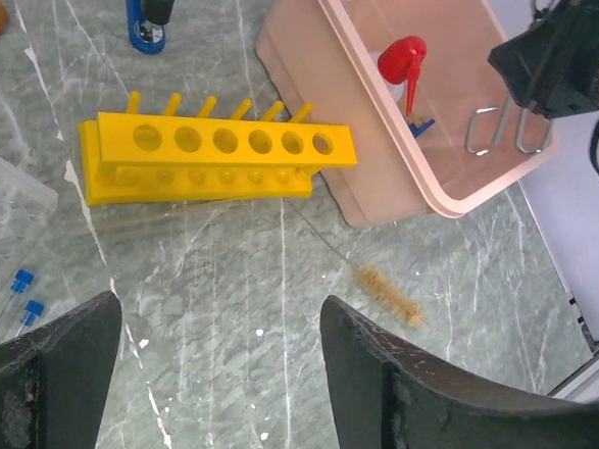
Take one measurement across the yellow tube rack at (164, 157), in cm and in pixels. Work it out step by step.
Real size ≈ 24.5 cm
Edge pixels: (81, 150), (351, 138)
Size in the image = sqrt((351 - 81)^2 + (150 - 138)^2) = 270 px
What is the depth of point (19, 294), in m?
0.354
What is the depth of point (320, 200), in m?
0.495
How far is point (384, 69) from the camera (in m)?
0.409
